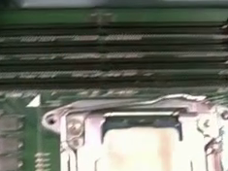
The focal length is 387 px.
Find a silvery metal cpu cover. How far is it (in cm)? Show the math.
Position in the image: (139, 108)
Edge pixels: (60, 169), (222, 169)
Size in the image = 222 - 60 = 162 px
Actual size ≈ 8.4 cm
Depth = focal length * actual size / size in the image = 387 * 8.4 / 162 = 20.1 cm
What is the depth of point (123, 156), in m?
0.196
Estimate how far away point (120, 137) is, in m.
0.198
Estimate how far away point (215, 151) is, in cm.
20.1
